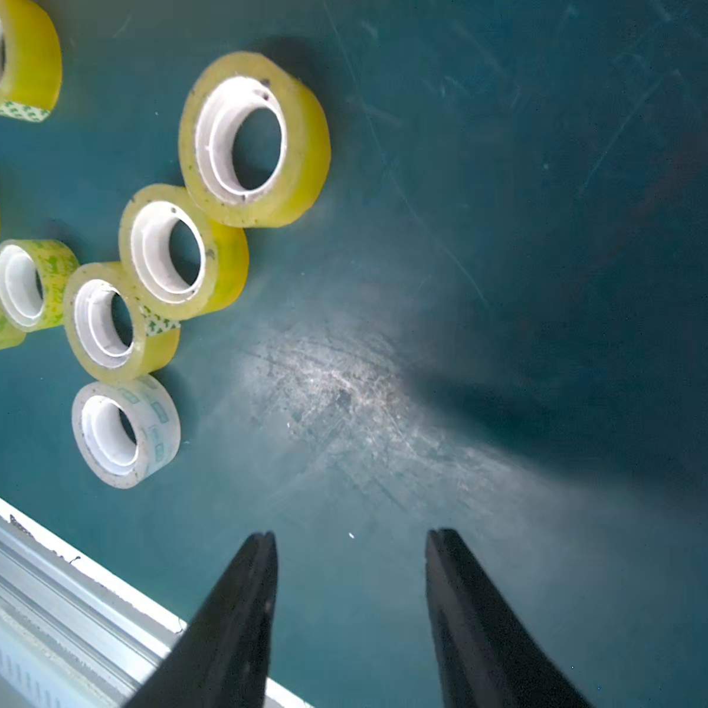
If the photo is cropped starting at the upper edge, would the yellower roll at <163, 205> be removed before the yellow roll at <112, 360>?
Yes
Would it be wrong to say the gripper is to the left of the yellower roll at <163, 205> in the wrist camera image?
Yes
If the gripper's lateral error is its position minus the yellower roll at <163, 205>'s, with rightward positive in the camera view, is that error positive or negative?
Positive
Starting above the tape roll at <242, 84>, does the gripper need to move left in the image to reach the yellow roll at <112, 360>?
Yes
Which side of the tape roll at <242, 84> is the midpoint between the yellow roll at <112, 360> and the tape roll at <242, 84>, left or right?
Left
